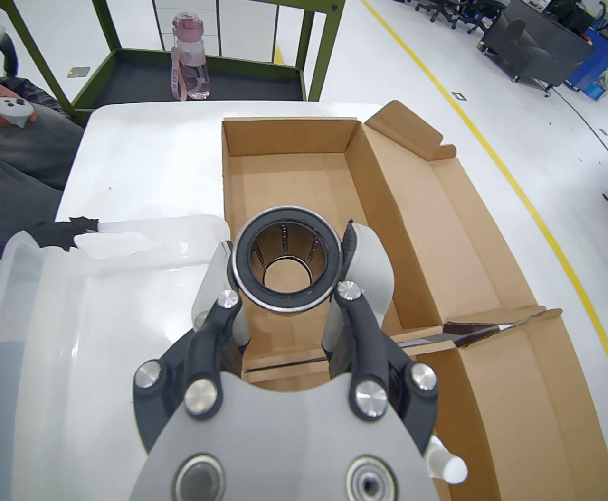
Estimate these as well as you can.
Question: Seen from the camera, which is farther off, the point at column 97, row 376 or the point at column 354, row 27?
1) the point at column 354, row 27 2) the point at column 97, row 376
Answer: 1) the point at column 354, row 27

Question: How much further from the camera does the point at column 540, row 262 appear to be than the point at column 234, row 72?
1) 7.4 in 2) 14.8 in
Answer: 2) 14.8 in

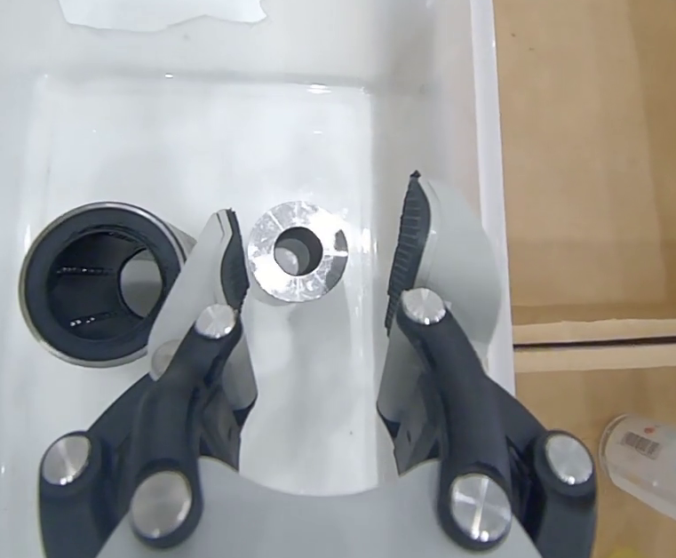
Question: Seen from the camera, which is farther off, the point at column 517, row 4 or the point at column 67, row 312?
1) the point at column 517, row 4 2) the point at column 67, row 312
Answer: 1) the point at column 517, row 4

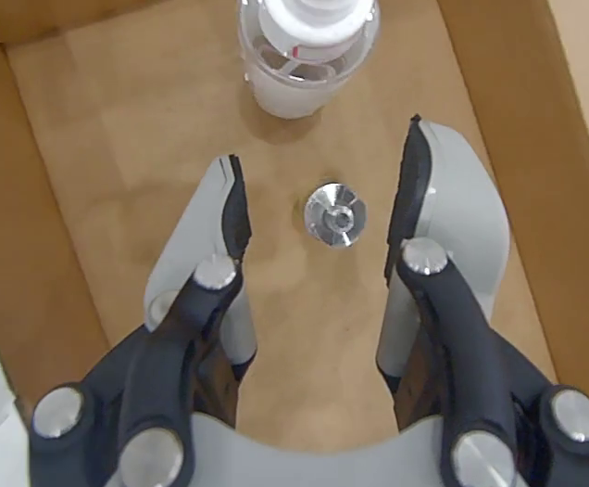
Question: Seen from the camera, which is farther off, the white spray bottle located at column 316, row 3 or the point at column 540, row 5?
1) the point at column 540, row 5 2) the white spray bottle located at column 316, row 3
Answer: 1) the point at column 540, row 5

